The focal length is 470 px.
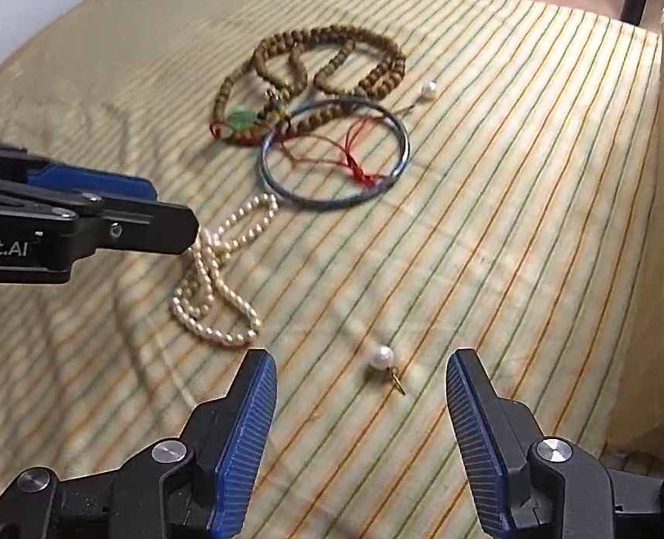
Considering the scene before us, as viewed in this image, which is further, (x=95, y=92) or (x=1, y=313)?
(x=95, y=92)

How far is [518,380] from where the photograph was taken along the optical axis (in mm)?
149

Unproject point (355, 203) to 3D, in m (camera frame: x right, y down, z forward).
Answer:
(0.010, -0.028, 0.202)

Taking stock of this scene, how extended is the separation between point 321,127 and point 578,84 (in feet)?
0.48

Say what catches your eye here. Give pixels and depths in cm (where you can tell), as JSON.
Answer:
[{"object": "pearl necklace", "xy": [216, 282]}, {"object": "loose pearl earring", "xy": [381, 357], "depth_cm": 16.0}]

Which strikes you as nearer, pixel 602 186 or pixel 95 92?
pixel 602 186

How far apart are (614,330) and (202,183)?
0.20m

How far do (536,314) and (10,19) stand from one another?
0.57m

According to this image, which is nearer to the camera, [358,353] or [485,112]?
[358,353]

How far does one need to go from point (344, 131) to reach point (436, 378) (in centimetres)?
13.1

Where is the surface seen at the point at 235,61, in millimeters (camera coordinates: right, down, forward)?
(-64, -134, 283)

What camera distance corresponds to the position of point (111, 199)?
142 mm

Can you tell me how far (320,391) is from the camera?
160 millimetres

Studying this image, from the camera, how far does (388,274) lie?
18.0 cm

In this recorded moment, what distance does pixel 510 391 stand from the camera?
147mm

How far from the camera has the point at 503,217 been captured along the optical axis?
18.5cm

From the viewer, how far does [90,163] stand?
256 millimetres

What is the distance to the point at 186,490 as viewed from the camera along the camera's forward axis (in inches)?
2.93
